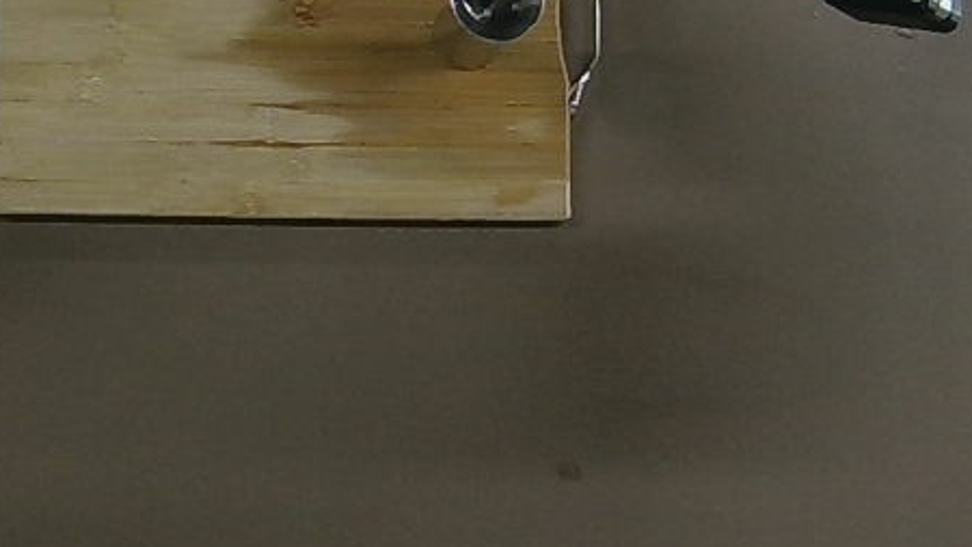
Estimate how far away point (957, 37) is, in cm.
88.8
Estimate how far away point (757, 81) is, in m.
0.886
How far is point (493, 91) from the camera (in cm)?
85.9
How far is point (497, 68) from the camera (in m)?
0.861
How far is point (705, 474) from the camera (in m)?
0.853
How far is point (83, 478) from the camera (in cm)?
84.9
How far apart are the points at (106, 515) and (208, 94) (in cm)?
24.8
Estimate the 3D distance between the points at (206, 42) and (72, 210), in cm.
12.5
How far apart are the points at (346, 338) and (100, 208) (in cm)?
16.2
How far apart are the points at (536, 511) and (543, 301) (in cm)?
11.9
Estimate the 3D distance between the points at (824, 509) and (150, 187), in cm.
43.0
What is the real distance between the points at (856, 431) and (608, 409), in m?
0.144
